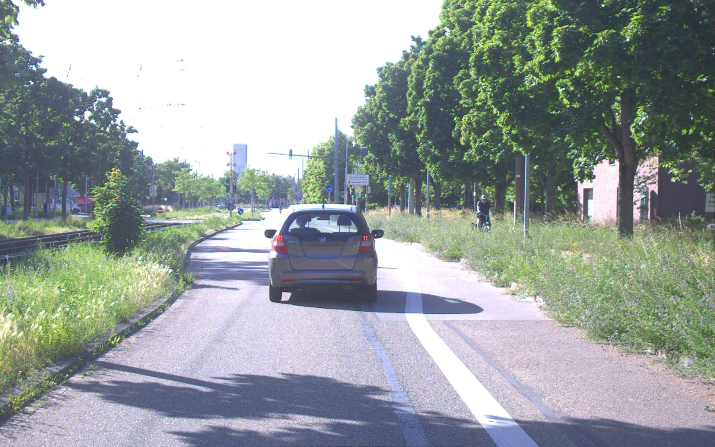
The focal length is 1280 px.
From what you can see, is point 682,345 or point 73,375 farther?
point 682,345

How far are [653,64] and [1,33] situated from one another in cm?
1308

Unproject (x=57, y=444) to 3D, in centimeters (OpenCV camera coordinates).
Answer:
(-182, 137, 780)

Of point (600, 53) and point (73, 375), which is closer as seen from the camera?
point (73, 375)

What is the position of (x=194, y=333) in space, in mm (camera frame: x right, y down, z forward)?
(-1818, 1296, 14474)

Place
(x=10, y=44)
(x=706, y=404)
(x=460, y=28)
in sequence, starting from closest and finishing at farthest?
(x=706, y=404), (x=10, y=44), (x=460, y=28)

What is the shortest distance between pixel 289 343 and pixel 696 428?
19.4 ft

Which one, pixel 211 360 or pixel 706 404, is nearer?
pixel 706 404

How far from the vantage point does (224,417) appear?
902cm

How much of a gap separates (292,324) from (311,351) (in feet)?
9.70

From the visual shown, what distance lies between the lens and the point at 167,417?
29.4 feet

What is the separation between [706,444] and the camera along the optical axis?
8.18m

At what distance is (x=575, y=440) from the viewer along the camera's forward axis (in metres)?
8.21

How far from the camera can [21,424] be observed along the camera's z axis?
8585 millimetres

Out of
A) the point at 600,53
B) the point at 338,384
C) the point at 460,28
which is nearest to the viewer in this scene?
the point at 338,384

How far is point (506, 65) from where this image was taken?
3679 centimetres

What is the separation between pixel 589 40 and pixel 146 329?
12.8 meters

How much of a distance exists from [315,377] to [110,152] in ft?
228

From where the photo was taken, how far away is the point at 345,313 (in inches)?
691

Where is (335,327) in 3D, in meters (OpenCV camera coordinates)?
(-0.24, 1.31, 15.42)

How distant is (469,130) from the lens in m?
58.8

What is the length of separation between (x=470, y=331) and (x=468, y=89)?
44416mm

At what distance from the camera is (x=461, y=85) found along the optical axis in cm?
5886
